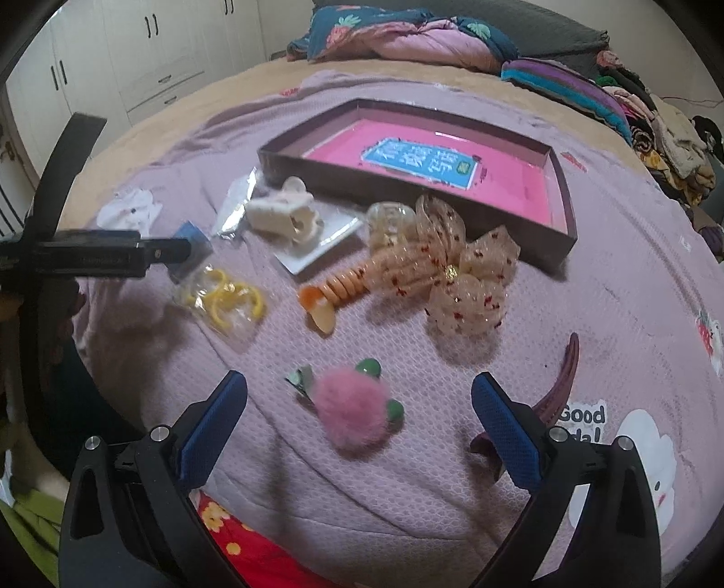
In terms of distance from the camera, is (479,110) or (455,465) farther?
(479,110)

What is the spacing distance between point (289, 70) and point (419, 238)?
47.70 inches

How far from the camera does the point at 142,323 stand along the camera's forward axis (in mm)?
177

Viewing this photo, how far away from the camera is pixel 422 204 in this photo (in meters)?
0.192

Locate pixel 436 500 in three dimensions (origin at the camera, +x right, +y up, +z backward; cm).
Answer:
(4.0, -10.9, -11.4)

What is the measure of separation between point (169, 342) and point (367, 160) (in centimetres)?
26.6

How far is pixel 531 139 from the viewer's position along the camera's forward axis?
0.291 meters

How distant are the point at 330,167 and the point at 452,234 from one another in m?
0.118

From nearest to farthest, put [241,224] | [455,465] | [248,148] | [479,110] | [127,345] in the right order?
[455,465], [127,345], [241,224], [248,148], [479,110]

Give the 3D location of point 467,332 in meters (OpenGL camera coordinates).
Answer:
(0.055, -0.020, -0.139)

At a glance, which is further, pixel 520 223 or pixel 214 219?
pixel 214 219

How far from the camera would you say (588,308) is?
169mm

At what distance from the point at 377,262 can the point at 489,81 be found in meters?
1.061

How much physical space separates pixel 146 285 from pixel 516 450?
0.287 metres

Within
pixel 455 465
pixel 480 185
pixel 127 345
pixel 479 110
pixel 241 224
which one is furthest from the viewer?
pixel 479 110

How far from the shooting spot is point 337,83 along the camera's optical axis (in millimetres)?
494

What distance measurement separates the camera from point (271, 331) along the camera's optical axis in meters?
0.169

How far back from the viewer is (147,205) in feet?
0.928

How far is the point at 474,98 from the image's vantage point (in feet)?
1.562

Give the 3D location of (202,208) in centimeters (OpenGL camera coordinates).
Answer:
(-16.8, 9.1, -25.0)

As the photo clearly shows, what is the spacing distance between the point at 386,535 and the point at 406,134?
0.434m

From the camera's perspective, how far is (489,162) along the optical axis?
0.300m

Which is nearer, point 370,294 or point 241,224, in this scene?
point 370,294
